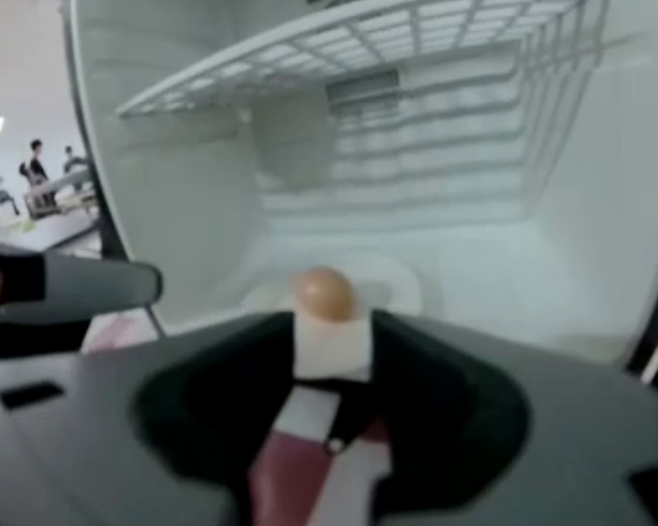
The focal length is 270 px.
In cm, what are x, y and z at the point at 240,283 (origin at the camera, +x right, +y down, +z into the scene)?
(-9.9, 2.6, 30.5)

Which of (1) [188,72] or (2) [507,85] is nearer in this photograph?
(1) [188,72]

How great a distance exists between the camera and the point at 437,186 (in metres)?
0.291

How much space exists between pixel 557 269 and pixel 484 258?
69 mm

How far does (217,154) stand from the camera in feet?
0.943

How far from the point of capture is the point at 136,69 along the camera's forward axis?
174 millimetres

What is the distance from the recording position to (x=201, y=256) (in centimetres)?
28.4

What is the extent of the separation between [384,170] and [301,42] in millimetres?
199

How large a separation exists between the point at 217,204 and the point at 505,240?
32.3 cm

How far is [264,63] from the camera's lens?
0.472 ft

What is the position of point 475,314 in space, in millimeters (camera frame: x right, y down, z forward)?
(110, 44, 200)

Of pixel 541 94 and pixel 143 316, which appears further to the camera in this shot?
pixel 143 316

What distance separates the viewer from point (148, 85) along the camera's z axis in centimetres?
19.1

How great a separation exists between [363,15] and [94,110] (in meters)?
0.221

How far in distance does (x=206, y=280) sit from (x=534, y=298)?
0.310 m

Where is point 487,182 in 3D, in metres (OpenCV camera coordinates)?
(0.178, -0.080, 0.268)

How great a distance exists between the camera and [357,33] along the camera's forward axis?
12.0 cm

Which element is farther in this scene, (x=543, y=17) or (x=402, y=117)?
(x=402, y=117)

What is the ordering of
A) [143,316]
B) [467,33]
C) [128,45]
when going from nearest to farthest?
[467,33] < [128,45] < [143,316]

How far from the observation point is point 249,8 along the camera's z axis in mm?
234

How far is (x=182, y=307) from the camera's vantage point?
0.871 ft

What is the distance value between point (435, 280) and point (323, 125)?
0.215m

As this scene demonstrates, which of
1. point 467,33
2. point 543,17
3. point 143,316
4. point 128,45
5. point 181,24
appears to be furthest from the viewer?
point 143,316
